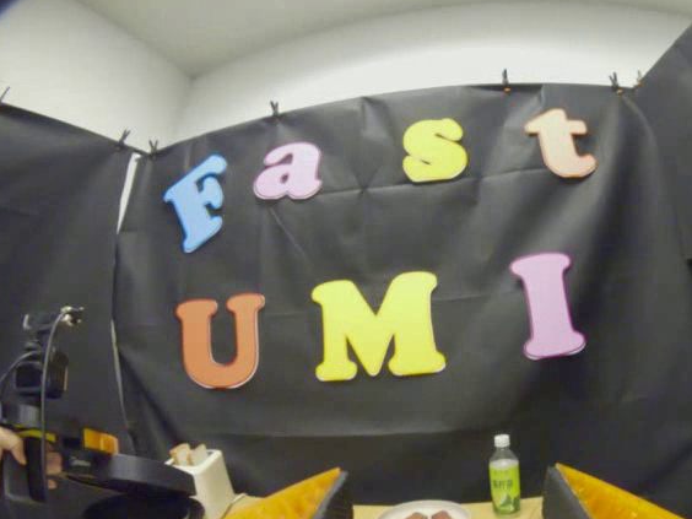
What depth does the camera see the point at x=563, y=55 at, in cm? The depth is 133.9 centimetres.
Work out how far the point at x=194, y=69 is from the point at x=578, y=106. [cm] They're about 231.4 centimetres apart.
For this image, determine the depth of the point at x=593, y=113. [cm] I'd estimate 98.9 centimetres.
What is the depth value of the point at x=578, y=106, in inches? The camera is 39.9 inches from the point at x=578, y=106.
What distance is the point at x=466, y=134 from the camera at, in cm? Approximately 109.3 centimetres.
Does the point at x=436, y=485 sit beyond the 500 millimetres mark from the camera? Yep
